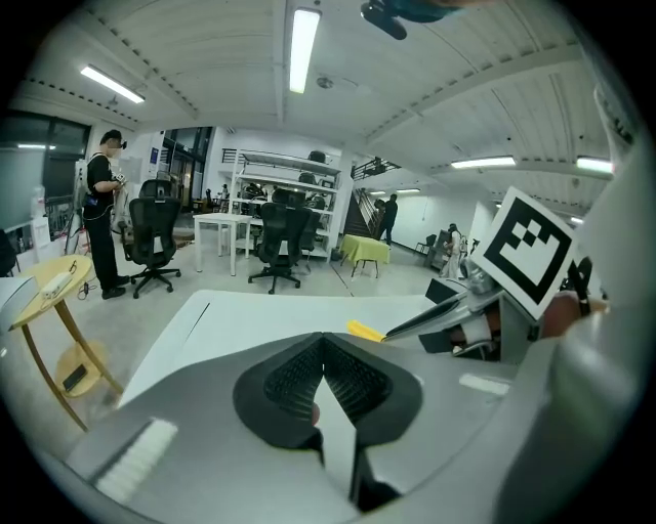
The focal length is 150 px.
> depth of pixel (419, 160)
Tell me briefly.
I'd estimate 3.20 meters.
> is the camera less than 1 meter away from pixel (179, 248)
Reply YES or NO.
NO
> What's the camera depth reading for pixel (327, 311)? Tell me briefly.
0.33 meters, roughly.
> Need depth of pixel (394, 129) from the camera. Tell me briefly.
Maybe 2.09 meters.
